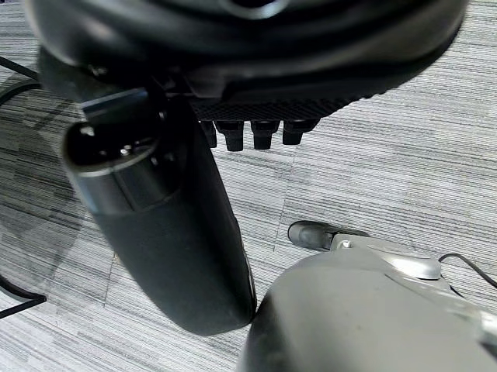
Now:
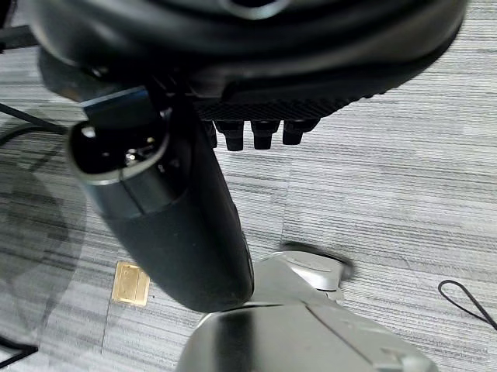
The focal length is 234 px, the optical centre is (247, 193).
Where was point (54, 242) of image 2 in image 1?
[60, 201]
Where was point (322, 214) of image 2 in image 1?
[325, 192]
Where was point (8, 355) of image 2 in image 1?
[19, 303]
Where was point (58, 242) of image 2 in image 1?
[64, 202]
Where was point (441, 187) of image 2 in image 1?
[455, 173]
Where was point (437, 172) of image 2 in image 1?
[453, 156]
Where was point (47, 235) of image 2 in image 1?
[53, 194]
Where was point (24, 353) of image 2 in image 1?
[33, 302]
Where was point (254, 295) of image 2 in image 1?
hidden
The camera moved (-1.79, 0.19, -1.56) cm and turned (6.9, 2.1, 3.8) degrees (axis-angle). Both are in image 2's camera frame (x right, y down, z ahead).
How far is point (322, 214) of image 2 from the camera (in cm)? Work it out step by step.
Same point in image 1: (325, 192)
Lens distortion: small
Without the rotation = (325, 192) rotated by (-6.9, -2.1, -3.8) degrees = (317, 215)
Shift in x = 317 - 322 = -5 px, too small to triangulate
Depth by eye ≈ 62.3 cm
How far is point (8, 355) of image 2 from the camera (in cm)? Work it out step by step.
Same point in image 1: (19, 303)
Lens distortion: too large to triangulate
Depth by eye ≈ 75.2 cm
